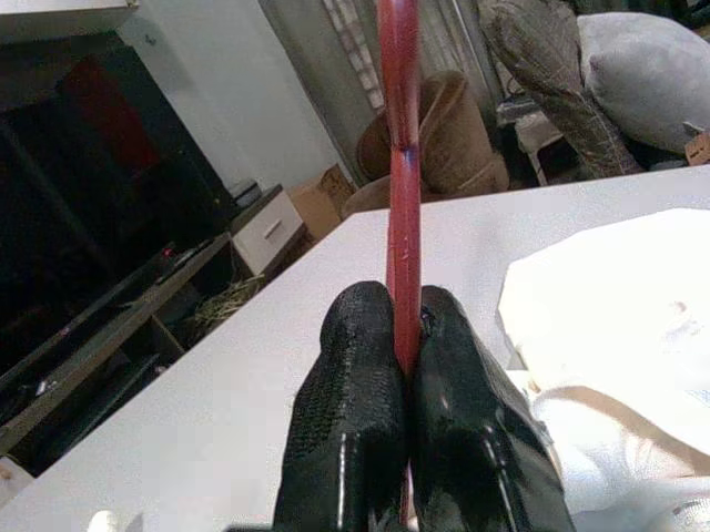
Let me know the depth of point (690, 246).
(a) 26.3 cm
(b) 120.0 cm
(c) 43.6 cm
(d) 72.4 cm
a
closer one? point (517, 348) / point (610, 339)
(a) point (610, 339)
(b) point (517, 348)
a
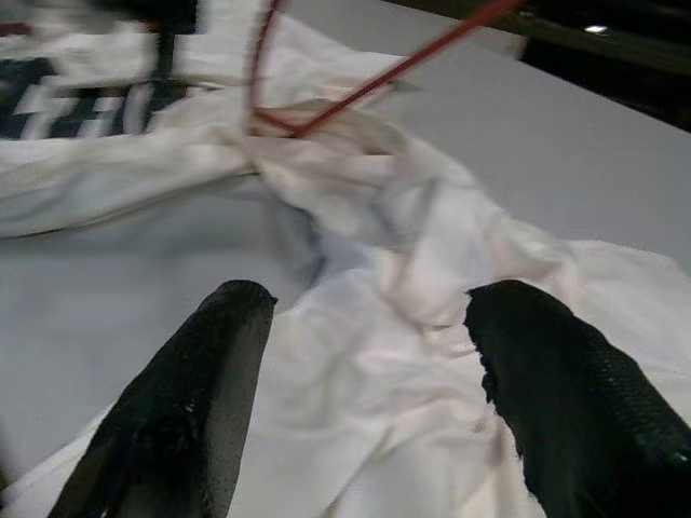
Let me know the depth of point (369, 215).
(a) 28.3 cm
(b) 46.0 cm
(c) 74.9 cm
a
closer one? point (231, 328) / point (152, 278)
(a) point (231, 328)
(b) point (152, 278)
a
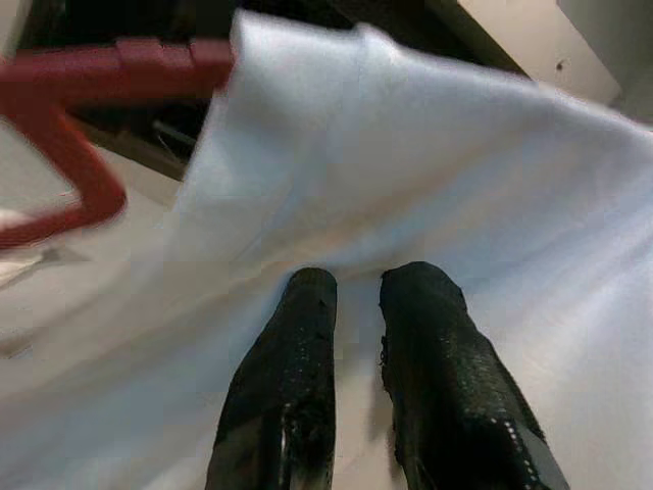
Let me know the depth of point (576, 311).
(a) 9.8 cm
(b) 19.1 cm
a
closer one? point (585, 239) / point (44, 307)
(a) point (585, 239)
(b) point (44, 307)
a
